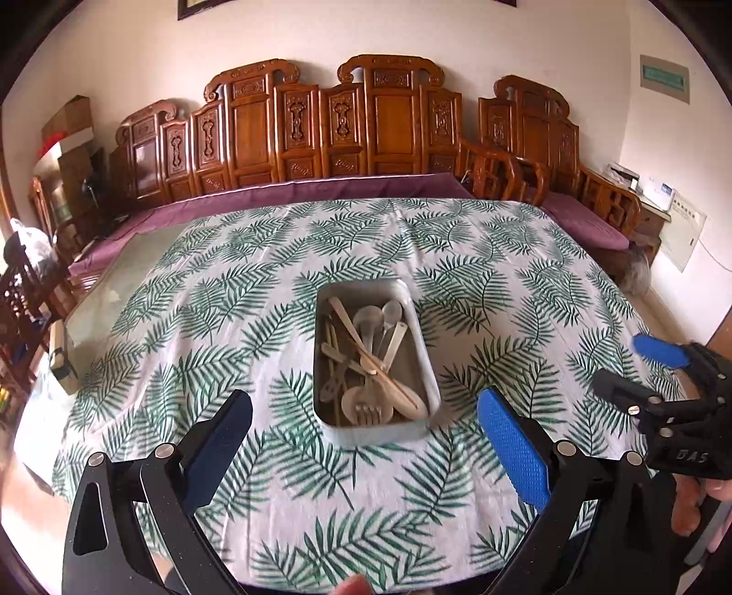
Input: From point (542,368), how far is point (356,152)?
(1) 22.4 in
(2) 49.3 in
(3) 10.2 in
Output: 2
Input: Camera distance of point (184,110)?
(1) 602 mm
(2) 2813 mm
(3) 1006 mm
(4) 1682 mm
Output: 3
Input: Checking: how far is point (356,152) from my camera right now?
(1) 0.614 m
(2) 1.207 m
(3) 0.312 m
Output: 2
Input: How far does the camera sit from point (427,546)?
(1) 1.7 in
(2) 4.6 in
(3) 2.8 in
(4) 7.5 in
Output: 4
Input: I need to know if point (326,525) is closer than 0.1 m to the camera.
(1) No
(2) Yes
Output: 1
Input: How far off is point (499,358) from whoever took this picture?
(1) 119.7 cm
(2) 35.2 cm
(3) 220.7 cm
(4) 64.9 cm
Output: 2
